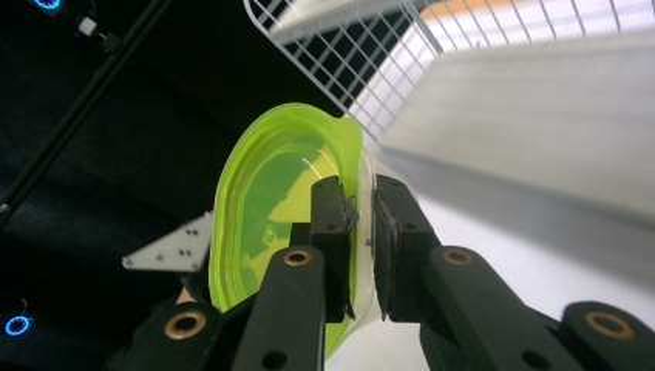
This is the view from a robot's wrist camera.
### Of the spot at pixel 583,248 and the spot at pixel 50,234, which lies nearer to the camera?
Weighing the spot at pixel 583,248 against the spot at pixel 50,234 for camera distance, the nearer is the spot at pixel 583,248.

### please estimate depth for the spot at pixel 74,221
The spot at pixel 74,221 lies at roughly 103.7 centimetres from the camera.

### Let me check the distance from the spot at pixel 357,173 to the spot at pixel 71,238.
The Euclidean distance from the spot at pixel 357,173 to the spot at pixel 71,238 measures 124.2 centimetres.

